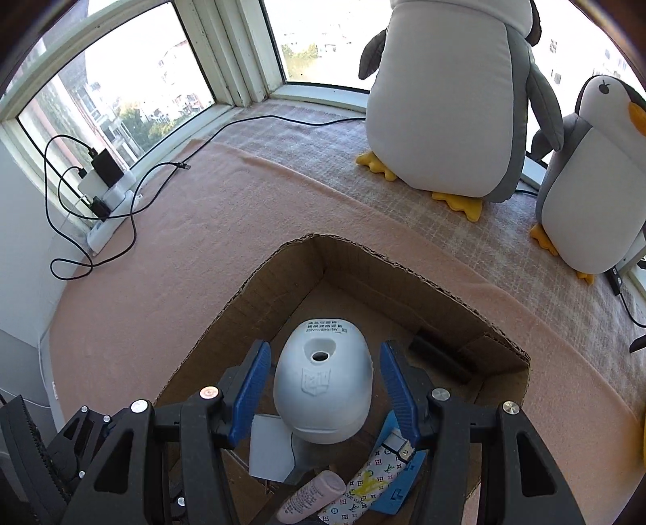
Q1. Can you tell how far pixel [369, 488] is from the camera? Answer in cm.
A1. I'd say 11.1 centimeters.

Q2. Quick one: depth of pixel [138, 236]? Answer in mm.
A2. Looks like 290 millimeters.

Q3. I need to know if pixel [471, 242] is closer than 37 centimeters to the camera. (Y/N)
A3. Y.

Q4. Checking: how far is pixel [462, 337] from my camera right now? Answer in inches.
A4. 5.2 inches, roughly.

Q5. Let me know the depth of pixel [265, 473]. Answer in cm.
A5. I'd say 12.3 centimeters.

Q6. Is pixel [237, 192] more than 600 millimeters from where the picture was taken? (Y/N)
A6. N.

